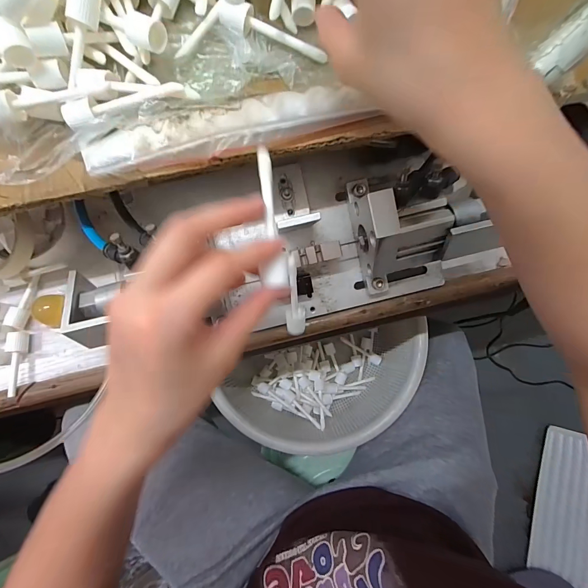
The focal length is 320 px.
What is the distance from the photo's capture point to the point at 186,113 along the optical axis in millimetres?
222

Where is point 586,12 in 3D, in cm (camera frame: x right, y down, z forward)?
(20.5, -19.7, 22.4)

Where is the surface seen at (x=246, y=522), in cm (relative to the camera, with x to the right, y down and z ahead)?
(-5.8, 27.7, 38.6)

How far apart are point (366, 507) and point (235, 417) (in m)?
0.21

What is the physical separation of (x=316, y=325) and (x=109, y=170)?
8.79 inches

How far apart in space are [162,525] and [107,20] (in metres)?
0.48

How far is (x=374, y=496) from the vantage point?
0.39m

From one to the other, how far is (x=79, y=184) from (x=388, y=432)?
0.48m

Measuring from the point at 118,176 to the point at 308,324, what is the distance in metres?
0.21

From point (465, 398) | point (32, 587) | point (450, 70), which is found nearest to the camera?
point (450, 70)

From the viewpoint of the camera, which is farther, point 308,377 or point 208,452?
point 308,377

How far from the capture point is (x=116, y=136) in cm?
22.1

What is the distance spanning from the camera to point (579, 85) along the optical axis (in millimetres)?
233

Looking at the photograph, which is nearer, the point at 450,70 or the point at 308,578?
the point at 450,70

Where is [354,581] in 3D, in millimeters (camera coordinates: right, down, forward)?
(47, 222, 247)

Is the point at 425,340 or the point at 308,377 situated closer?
the point at 425,340

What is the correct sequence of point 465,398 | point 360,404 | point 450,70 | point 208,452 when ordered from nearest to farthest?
point 450,70 → point 208,452 → point 465,398 → point 360,404

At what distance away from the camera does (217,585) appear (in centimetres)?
36.0

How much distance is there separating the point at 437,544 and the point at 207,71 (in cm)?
50.8

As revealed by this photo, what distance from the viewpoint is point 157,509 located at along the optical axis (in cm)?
36.8

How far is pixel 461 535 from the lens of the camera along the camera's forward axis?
365 millimetres

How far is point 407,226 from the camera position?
0.26 metres

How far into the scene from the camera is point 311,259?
0.29 m
